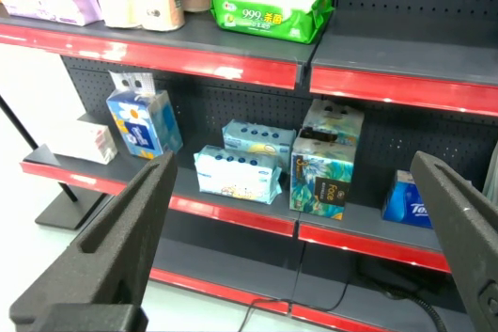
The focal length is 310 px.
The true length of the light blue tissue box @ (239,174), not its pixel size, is twenty centimetres.
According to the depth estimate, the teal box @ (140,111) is seventy-seven centimetres from the camera.
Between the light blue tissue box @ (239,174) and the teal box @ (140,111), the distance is thirty centimetres.
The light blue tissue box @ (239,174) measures eleven centimetres across.
